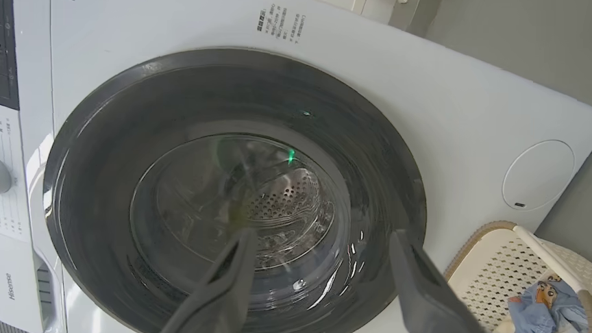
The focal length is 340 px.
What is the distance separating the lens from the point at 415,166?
389 mm

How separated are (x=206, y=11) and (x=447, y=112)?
29.2 cm

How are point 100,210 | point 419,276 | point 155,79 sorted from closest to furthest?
point 419,276
point 155,79
point 100,210

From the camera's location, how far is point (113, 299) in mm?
466

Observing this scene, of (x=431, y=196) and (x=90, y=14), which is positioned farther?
(x=431, y=196)

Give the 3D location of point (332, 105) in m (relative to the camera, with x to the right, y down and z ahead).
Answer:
(0.038, -0.063, 0.359)

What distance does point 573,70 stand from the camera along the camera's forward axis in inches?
20.65

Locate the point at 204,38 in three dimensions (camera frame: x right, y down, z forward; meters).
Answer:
(-0.094, -0.132, 0.361)

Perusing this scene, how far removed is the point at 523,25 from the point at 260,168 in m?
0.61

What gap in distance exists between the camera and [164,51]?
0.36m

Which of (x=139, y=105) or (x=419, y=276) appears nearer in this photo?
(x=419, y=276)

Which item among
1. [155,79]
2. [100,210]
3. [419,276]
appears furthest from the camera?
[100,210]

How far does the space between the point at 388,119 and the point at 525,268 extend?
1.033 feet

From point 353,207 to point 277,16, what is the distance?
24.4 centimetres

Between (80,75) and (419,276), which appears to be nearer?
(419,276)

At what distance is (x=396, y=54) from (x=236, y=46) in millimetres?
173

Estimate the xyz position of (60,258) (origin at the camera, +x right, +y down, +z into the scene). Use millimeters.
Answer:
(-297, 116, 430)

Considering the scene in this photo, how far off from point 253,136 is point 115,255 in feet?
0.81

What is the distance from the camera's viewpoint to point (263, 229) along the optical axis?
524 millimetres

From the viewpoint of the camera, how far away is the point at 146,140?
1.257ft

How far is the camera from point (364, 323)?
0.51 meters

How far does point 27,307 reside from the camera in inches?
19.89

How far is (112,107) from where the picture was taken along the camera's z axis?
345mm
